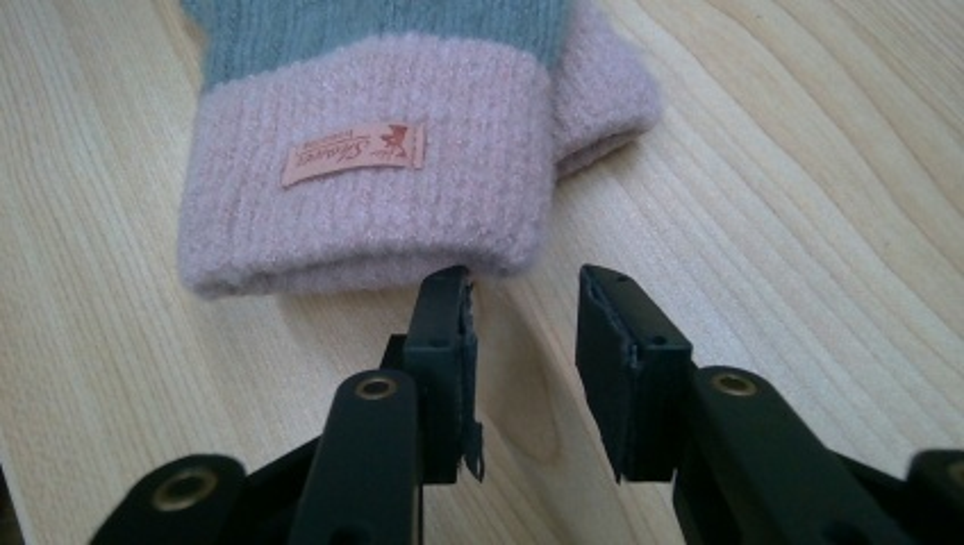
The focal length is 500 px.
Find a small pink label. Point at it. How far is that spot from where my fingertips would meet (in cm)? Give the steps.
Where the fingertips would meet: at (520, 301), depth: about 11.2 cm
Small pink label: at (355, 153), depth: about 10.7 cm
Forward = object depth - fingertip depth = 10.7 - 11.2 = -0.5 cm
Right of the fingertips: about -3.6 cm
Down from the fingertips: about -3.2 cm
Total distance = sqrt(forward^2 + right^2 + down^2) = sqrt((-0.5)^2 + (-3.6)^2 + (-3.2)^2) = 4.8 cm
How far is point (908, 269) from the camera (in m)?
0.127
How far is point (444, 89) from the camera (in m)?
0.112
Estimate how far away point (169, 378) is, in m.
0.126
